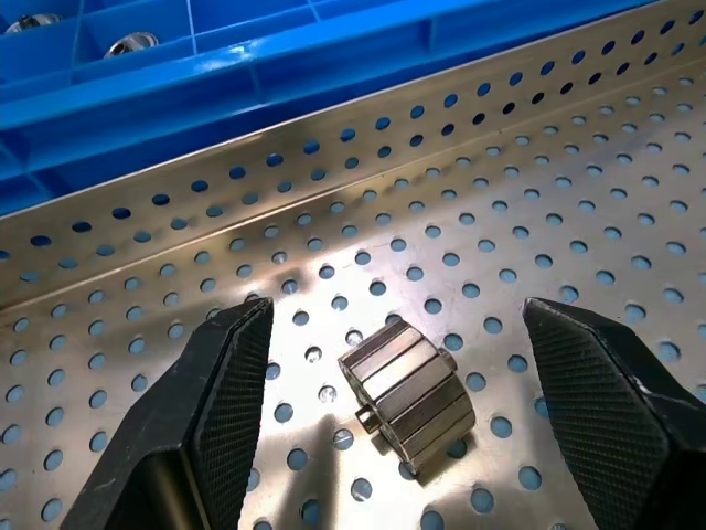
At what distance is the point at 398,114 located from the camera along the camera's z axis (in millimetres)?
171

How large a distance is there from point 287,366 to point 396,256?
5.8 cm

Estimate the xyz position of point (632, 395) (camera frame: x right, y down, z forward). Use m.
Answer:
(0.042, 0.019, 0.065)

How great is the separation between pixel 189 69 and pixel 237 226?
6.4 centimetres

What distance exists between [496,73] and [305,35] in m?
0.079

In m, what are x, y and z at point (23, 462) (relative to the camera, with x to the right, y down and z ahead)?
(-0.105, 0.061, 0.137)

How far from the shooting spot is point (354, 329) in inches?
5.99

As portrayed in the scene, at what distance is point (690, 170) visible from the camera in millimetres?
175

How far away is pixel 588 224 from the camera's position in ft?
0.546

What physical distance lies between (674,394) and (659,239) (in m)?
0.120

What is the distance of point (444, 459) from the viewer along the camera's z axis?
0.412 feet

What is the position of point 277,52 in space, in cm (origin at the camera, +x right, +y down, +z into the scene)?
(-2.5, -7.2, 14.3)

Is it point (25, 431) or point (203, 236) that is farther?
point (203, 236)

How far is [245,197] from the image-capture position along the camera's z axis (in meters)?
0.176

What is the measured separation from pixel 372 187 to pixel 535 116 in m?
0.083

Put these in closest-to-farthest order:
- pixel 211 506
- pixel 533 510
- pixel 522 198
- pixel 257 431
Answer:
pixel 211 506 < pixel 257 431 < pixel 533 510 < pixel 522 198

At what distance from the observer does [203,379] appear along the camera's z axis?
6.7cm

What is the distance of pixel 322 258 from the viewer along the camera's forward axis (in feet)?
0.561

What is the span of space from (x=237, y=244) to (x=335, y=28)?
0.292 ft

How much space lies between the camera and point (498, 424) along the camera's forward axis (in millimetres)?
130

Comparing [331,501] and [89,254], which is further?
[89,254]

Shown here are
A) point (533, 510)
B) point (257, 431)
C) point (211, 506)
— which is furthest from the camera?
point (533, 510)

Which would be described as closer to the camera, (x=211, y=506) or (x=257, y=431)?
(x=211, y=506)
